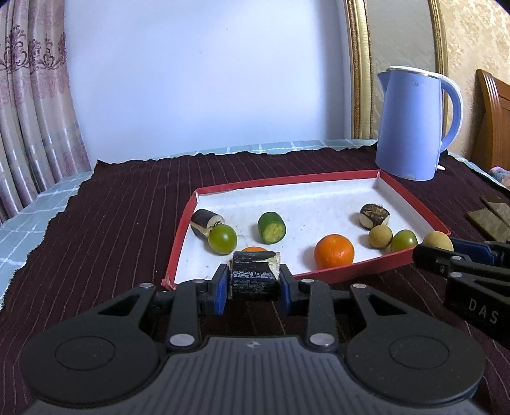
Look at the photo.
Query: Reading the objects left to right like words in a sentence, does the cut green fruit seen at column 271, row 228 come before or after the green grape seen at column 404, row 239?
Result: before
Query: To get the dark striped cloth seen at column 112, row 238 out of the picture by the shortest sideways route, do I slide it right or left?
Result: left
Query: If things can only be pushed rightward in the camera's view, which of the green grape seen at column 404, row 239 or the cut green fruit seen at column 271, row 228 should be pushed to widen the gap between them?
Result: the green grape
